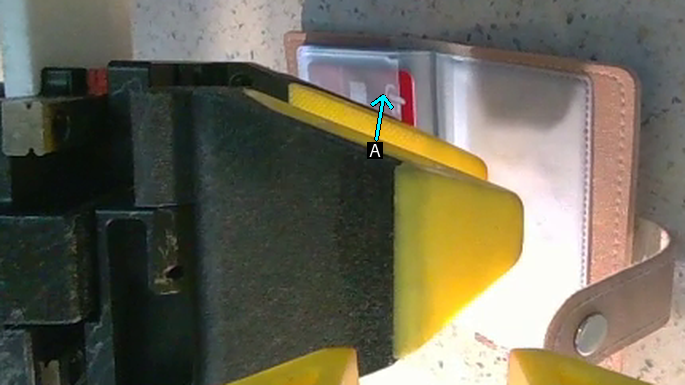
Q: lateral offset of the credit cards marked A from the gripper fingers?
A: Approximately 1.6 centimeters left.
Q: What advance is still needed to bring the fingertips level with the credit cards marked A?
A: The credit cards marked A: 13.4 centimeters.
